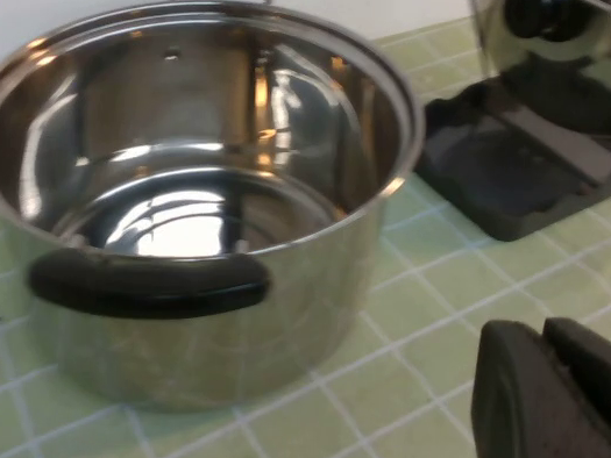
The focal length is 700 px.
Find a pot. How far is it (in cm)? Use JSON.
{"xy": [189, 162], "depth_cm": 51.5}
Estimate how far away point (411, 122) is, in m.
0.366
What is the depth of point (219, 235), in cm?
48.6
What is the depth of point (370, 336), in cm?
42.0
